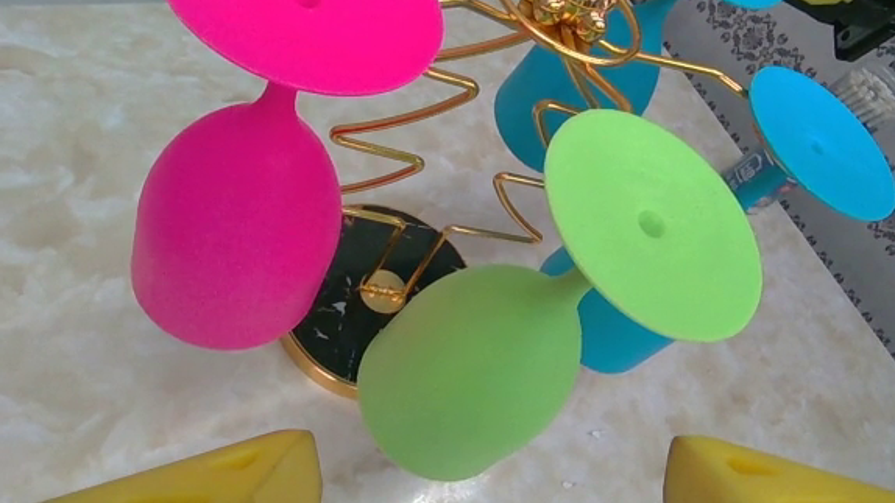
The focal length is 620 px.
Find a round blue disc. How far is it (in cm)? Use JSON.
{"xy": [822, 145], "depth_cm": 24.9}
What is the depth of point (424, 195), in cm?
54.3
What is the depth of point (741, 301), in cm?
17.1
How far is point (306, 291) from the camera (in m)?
0.26
